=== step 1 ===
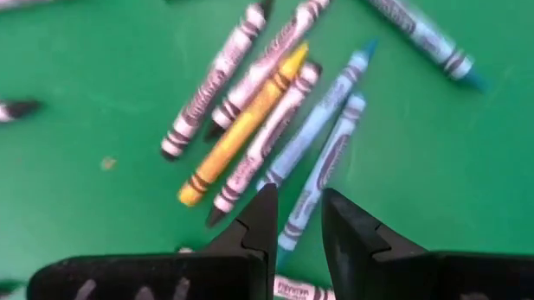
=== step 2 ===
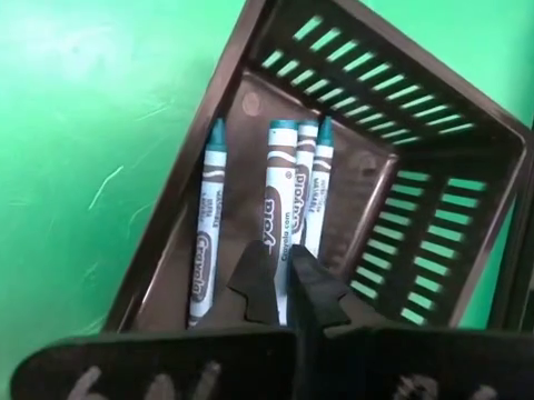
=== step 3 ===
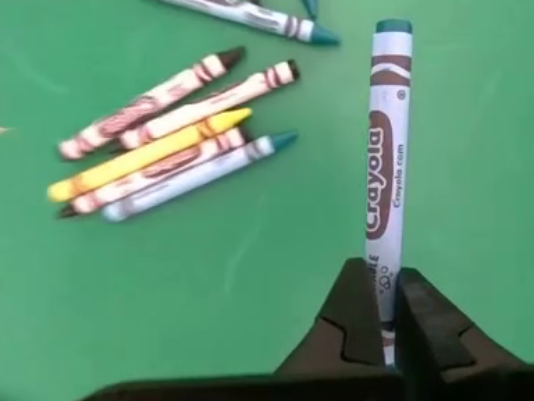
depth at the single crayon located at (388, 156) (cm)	9.6
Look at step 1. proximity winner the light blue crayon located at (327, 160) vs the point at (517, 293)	point at (517, 293)
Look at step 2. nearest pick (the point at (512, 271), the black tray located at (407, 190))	black tray located at (407, 190)
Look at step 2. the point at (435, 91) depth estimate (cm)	12.1
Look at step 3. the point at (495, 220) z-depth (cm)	18.7
